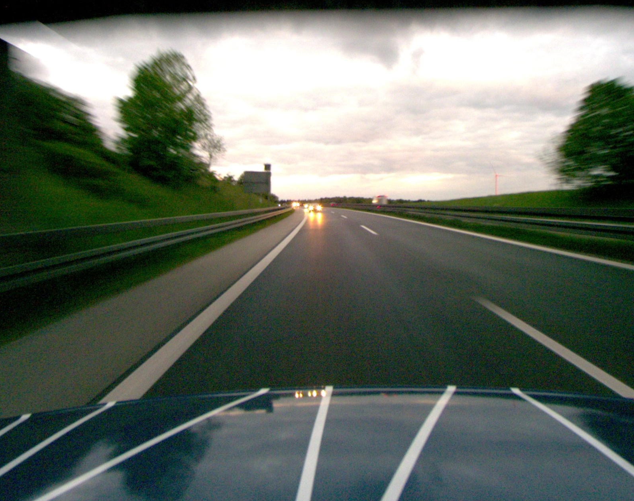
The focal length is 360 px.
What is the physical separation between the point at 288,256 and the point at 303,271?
2.58m

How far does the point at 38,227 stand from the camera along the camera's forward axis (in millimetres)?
11086

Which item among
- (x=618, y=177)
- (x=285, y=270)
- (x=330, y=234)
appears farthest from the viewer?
(x=618, y=177)

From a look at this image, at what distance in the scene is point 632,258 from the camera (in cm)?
804

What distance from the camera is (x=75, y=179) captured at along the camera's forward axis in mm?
15751

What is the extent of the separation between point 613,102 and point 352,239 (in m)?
30.3

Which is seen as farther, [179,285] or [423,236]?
[423,236]

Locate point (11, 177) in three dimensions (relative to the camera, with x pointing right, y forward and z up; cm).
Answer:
(-675, 815, 162)

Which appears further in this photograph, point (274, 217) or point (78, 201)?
point (274, 217)

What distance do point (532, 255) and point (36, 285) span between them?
10.6 metres

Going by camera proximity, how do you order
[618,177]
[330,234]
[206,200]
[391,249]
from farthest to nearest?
[618,177] → [206,200] → [330,234] → [391,249]

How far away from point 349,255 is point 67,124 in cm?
2156

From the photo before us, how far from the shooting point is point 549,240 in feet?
37.4

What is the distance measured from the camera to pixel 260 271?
9152 mm

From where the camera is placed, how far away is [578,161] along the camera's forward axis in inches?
1329

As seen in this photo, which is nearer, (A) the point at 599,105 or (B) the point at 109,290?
(B) the point at 109,290

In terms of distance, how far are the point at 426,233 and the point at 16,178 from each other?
1411cm

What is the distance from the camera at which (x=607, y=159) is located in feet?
95.4

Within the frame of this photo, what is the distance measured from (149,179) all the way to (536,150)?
41.7 m

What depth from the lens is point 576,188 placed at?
127 feet

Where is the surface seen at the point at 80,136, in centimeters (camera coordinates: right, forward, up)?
(-1451, 2210, 704)

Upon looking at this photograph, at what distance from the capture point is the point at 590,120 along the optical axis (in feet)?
102

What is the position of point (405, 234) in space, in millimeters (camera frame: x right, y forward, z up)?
(3926, 16051, 718)
